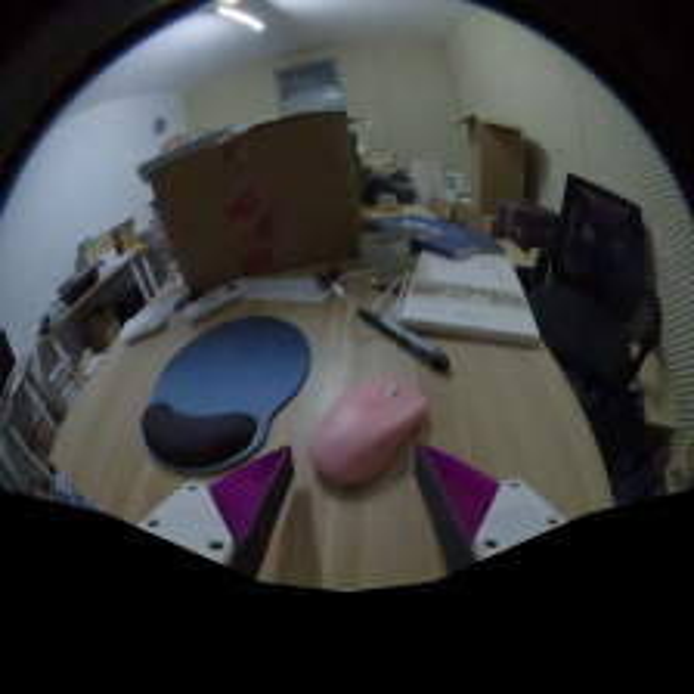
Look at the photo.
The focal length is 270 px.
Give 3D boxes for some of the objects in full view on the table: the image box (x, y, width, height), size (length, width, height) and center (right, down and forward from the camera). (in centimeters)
pink computer mouse: [307, 378, 117, 105]; [9.9, 5.6, 3.7]; [1.6, 6.6, 20.4] cm

